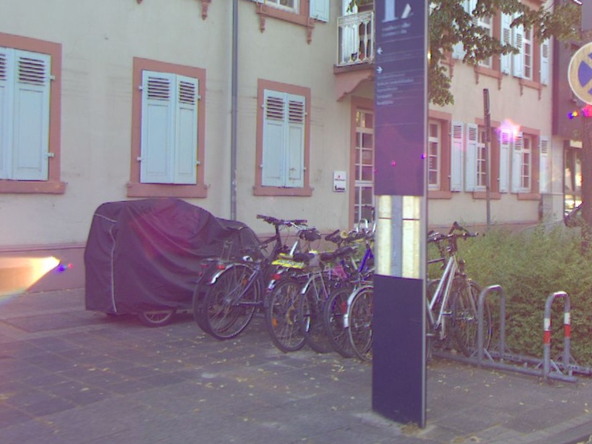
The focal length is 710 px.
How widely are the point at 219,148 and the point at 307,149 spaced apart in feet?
6.99

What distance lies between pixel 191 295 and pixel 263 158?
18.7ft

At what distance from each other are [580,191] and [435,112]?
8.46 meters

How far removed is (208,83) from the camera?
1141 cm

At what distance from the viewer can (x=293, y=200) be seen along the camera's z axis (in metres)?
13.0

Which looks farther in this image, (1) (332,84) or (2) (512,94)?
(2) (512,94)

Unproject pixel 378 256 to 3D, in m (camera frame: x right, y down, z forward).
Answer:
(0.54, 0.21, 4.62)

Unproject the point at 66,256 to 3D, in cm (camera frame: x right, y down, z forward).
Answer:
(-310, 43, 976)

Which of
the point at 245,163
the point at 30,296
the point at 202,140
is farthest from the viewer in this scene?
the point at 245,163

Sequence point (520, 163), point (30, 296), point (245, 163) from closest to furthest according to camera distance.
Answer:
point (30, 296), point (245, 163), point (520, 163)

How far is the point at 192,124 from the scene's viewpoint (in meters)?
11.2

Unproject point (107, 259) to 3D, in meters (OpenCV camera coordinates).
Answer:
(-1.85, 0.35, 7.07)

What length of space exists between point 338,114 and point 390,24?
9463 mm

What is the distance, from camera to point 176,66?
35.9ft

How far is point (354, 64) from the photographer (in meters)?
13.2

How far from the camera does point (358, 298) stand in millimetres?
6600

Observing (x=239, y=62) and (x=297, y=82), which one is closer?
(x=239, y=62)

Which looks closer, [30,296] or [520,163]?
[30,296]

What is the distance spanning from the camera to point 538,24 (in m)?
11.1

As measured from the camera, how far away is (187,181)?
11.2 m

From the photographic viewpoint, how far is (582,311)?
6471mm

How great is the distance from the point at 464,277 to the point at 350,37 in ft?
27.8

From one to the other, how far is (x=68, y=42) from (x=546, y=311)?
6927 mm
